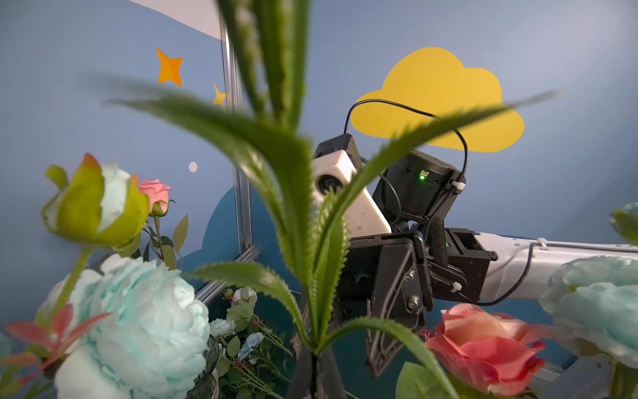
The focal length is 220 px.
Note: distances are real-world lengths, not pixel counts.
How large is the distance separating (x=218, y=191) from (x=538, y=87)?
71.9 centimetres

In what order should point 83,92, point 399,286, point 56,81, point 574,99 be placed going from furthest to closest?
1. point 574,99
2. point 83,92
3. point 56,81
4. point 399,286

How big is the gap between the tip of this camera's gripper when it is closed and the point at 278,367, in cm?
52.9

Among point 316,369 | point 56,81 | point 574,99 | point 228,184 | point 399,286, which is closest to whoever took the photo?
point 316,369

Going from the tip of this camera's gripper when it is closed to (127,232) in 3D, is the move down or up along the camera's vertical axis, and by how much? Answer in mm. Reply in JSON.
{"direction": "up", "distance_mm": 44}

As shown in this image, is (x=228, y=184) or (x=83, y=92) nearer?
(x=83, y=92)

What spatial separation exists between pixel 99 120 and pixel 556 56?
767 mm

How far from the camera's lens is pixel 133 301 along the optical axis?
9.7cm

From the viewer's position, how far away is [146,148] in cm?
41.7

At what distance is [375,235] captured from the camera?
196 millimetres

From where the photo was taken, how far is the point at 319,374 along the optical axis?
7.2 cm

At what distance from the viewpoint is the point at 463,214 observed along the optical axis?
52.8 cm

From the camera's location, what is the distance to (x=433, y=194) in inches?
9.23

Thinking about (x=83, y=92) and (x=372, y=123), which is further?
(x=372, y=123)

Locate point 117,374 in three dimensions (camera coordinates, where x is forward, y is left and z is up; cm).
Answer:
(8.7, 7.8, -5.9)

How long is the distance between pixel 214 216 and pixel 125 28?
1.255 ft

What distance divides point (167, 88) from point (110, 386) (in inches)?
19.23

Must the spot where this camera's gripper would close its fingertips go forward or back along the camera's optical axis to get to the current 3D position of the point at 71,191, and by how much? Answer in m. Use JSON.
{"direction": "back", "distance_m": 0.019}

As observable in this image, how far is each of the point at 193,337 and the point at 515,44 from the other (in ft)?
2.003

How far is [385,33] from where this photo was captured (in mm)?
451

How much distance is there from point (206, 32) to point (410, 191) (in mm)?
530

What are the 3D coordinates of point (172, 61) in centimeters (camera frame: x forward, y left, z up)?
(42.5, 27.3, 27.1)

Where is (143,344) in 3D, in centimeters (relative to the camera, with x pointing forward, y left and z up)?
(8.9, 6.9, -4.9)

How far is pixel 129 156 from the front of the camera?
39.5cm

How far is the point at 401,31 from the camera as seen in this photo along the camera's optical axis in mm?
443

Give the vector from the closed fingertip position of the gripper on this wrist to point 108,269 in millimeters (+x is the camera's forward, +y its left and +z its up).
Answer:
(17, 105, 24)

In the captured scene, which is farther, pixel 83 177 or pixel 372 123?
pixel 372 123
